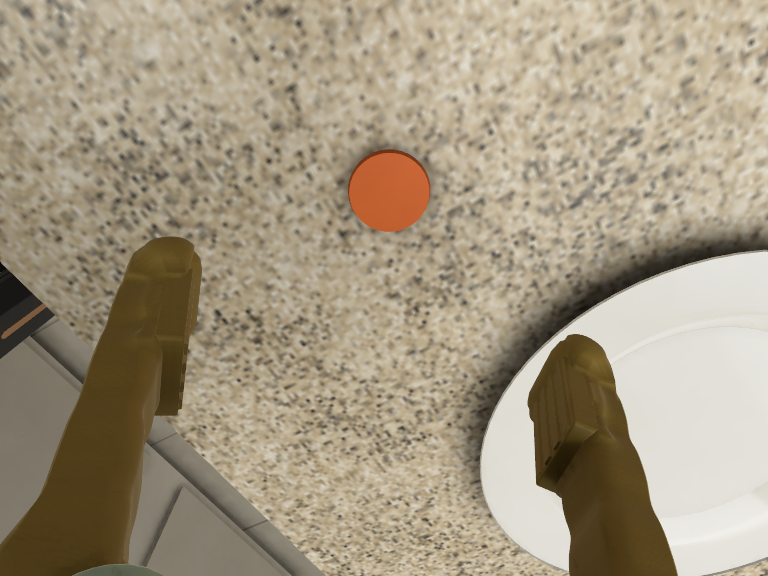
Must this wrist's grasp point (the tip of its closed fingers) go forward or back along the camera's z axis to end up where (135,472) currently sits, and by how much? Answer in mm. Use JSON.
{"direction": "back", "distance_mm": 67}

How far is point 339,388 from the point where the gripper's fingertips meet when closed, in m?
0.170

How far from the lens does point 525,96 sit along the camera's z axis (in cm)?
21.6

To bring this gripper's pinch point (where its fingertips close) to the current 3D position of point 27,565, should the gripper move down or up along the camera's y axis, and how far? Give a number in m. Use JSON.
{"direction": "down", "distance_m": 0.019}

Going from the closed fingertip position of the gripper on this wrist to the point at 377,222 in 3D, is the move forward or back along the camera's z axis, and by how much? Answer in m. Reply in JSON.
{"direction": "forward", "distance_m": 0.100}

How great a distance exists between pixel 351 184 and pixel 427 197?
3.9 cm

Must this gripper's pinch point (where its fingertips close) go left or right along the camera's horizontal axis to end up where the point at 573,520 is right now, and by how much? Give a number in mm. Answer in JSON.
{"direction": "right", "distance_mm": 42}

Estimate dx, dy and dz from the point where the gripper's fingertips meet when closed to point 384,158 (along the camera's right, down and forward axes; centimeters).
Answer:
(0.2, -7.5, 8.6)

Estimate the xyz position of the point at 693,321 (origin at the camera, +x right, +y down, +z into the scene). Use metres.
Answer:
(0.172, 0.019, 0.255)

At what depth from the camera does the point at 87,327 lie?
10.74 inches

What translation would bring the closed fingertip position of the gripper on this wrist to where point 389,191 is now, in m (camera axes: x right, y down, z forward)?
(0.004, -0.060, 0.093)

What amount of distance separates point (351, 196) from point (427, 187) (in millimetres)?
38

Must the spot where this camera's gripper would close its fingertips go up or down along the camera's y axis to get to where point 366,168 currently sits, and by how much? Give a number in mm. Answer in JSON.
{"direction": "up", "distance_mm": 70}

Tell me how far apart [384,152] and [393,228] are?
39mm

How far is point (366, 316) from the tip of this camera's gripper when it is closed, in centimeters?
13.6

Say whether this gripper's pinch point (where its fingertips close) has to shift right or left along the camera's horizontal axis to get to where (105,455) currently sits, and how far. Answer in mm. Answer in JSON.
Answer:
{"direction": "left", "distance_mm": 38}

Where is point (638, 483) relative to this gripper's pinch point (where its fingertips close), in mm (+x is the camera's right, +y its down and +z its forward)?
(53, 27, -43)

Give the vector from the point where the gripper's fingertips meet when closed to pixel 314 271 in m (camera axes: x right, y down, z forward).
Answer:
(-0.037, -0.021, 0.122)

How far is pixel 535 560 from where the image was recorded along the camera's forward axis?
0.377 meters

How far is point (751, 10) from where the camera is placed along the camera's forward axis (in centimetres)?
20.1
